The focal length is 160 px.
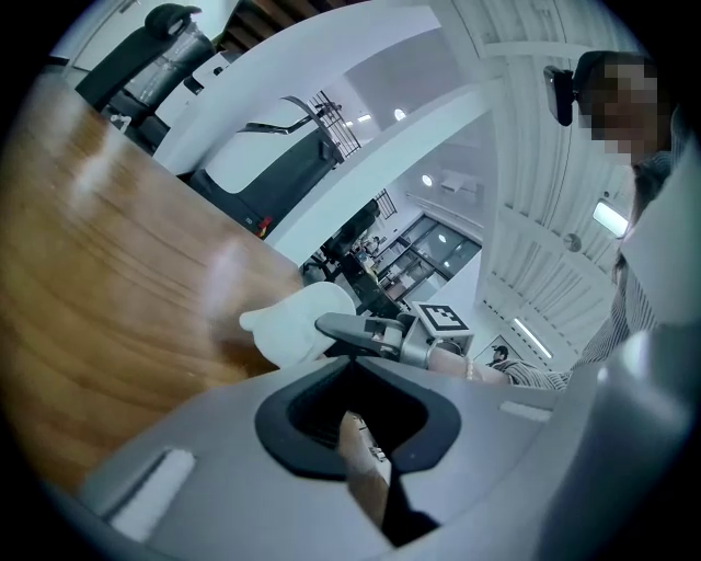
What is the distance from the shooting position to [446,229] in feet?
20.166

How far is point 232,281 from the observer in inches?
8.66

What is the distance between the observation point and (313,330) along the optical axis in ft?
0.562

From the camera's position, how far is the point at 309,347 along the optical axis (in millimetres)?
162

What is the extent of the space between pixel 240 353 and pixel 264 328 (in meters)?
0.047

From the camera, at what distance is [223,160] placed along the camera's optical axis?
769mm

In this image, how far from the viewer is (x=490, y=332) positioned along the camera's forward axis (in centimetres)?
381.7

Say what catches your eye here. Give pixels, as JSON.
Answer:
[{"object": "table", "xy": [89, 273]}]

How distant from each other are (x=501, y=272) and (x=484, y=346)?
2456mm

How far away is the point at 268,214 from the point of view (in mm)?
1057

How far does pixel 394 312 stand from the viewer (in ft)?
3.890

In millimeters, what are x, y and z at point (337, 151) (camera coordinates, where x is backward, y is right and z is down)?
(-1008, -93, -914)

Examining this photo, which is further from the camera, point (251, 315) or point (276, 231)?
point (276, 231)

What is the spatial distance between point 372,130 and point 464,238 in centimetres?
520.0

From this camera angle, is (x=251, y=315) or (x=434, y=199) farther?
(x=434, y=199)

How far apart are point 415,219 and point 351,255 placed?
6457 mm

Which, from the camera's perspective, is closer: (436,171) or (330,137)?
(330,137)

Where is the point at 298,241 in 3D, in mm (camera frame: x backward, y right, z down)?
(-871, -288, -207)
